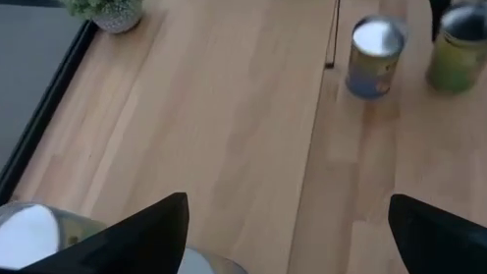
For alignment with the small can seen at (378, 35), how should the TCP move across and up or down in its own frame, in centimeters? right: 13 cm / up: 6 cm
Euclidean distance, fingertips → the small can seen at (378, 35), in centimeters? 36 cm
